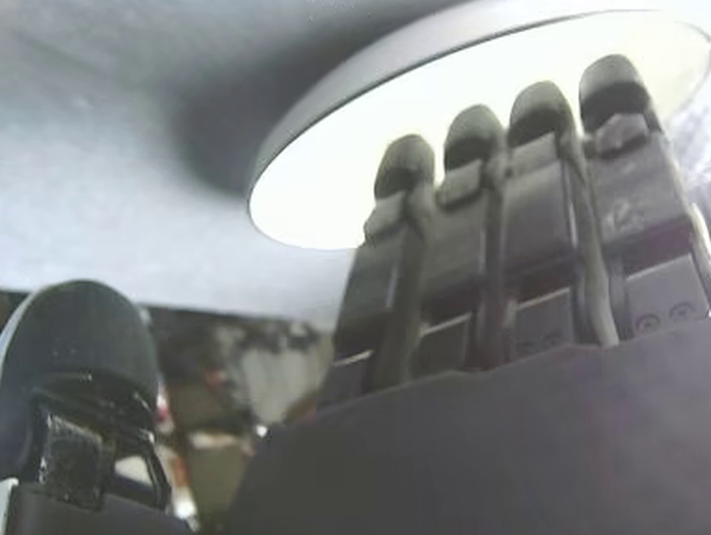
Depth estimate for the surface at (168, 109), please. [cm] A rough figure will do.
22

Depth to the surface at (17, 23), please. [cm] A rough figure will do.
17

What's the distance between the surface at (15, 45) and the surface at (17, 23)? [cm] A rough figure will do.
1

